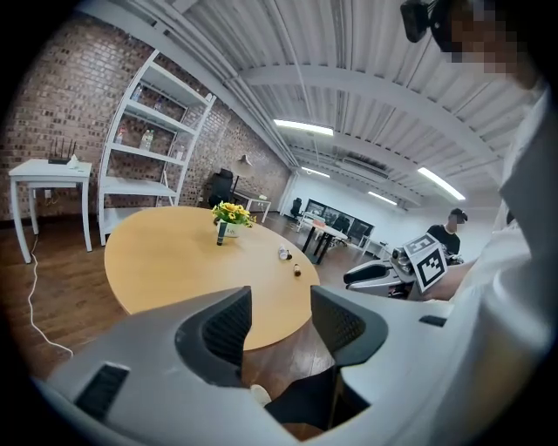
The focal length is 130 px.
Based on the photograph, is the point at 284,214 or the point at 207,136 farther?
the point at 284,214

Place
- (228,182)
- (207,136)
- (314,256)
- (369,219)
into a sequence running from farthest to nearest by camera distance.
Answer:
(369,219) → (314,256) → (228,182) → (207,136)

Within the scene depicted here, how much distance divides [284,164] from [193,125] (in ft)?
13.90

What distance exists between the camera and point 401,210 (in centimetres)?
446.6

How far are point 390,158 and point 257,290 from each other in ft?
11.86

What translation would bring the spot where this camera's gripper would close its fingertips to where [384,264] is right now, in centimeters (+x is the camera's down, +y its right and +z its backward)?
(4.7, 21.7, -12.8)

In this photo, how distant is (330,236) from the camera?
2608 mm

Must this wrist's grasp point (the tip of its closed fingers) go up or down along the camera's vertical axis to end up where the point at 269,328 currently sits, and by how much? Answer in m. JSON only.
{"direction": "down", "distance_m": 0.235}

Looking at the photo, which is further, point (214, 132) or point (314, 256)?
point (314, 256)

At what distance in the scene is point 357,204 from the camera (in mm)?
5105

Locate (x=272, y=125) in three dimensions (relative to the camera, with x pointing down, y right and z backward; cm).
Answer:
(-230.7, -24.2, -283.9)

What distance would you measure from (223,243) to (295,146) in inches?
195.97

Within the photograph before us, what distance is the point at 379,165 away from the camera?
329.4cm

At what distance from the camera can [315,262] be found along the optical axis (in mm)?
2690

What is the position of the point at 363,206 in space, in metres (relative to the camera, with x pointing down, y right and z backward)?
(-0.532, 3.401, -5.040)

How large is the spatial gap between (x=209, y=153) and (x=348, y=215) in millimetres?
5342

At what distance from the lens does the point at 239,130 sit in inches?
105.35

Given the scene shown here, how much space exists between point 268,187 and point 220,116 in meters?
3.27

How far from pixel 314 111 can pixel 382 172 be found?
8.319 feet

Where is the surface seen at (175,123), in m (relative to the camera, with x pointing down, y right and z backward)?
(-1.089, -1.213, -1.054)

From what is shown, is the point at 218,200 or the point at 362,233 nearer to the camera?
the point at 218,200

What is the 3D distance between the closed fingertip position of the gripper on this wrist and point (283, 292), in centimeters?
40.0

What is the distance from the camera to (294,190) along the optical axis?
5.97 metres

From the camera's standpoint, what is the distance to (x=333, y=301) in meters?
0.08

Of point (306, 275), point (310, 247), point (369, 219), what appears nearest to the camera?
point (306, 275)

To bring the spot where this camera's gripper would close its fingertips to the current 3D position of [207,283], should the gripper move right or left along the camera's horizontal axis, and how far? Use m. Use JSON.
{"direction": "left", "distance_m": 0.234}

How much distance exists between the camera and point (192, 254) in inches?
16.96
